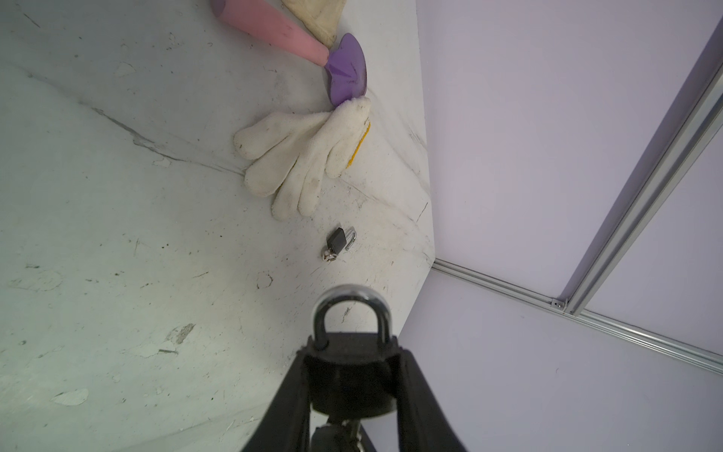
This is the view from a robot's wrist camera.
<question>Which one's nearer, the spot at (217, 222) or the black padlock near (352, 385)?</question>
<answer>The black padlock near (352, 385)</answer>
<question>Which of the silver shackle near (349, 295) or the spot at (621, 379) is the shorter distance from the camera?</question>
<answer>The silver shackle near (349, 295)</answer>
<question>So how far away from us is the spot at (560, 174) in this picture (millimeters)? A rough figure will do.</question>
<answer>~492mm</answer>
<question>Report the point-to-point distance between the black padlock near (352, 385) and the silver shackle near (349, 295). Answer in millimeters. A rough figure will do.</question>
<answer>~28mm</answer>
